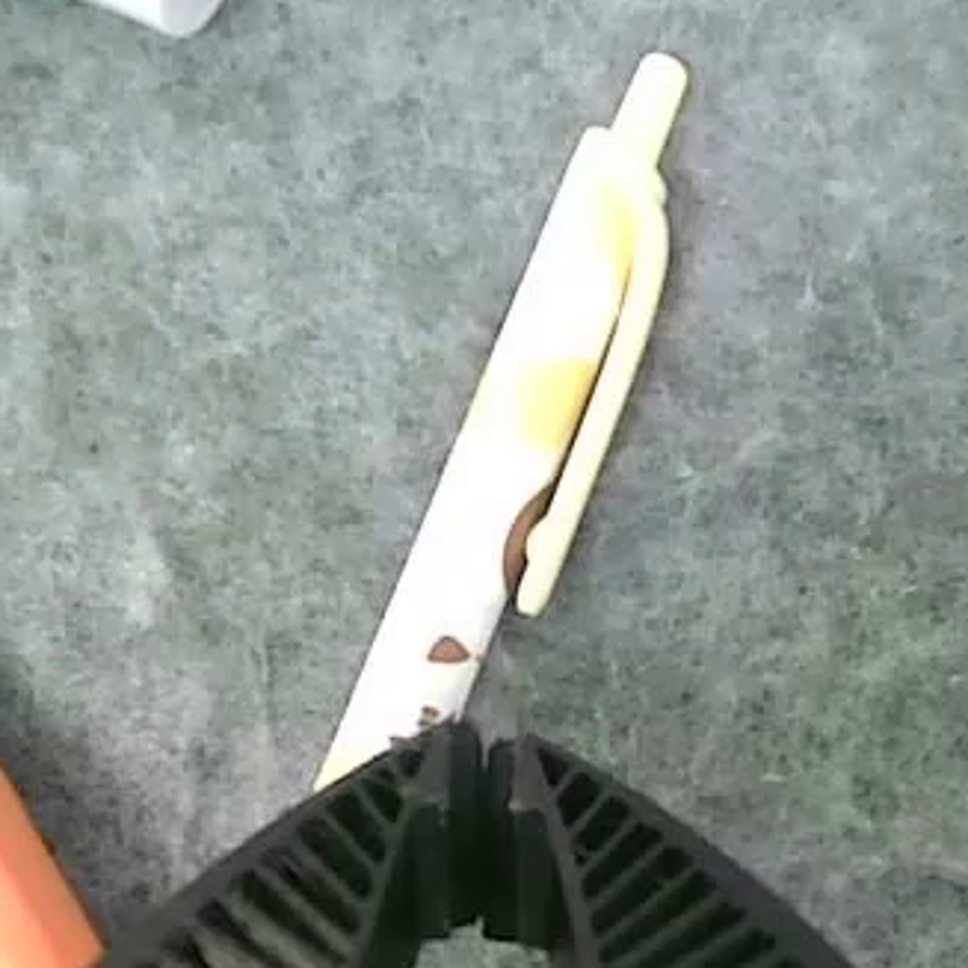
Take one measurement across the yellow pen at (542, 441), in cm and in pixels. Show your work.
Actual size: about 1.5 cm
Endpoints: (469, 412), (603, 466)
Apparent size = sqrt((603 - 469)^2 + (466 - 412)^2) = 144 px
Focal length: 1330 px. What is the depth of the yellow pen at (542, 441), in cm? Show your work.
Depth = focal length * actual size / apparent size = 1330 * 1.5 / 144 = 13.9 cm
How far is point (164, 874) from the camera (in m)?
0.14
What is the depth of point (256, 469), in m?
0.15
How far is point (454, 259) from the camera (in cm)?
15.0
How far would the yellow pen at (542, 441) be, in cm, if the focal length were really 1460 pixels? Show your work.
Depth = focal length * actual size / apparent size = 1460 * 1.5 / 144 = 15.2 cm
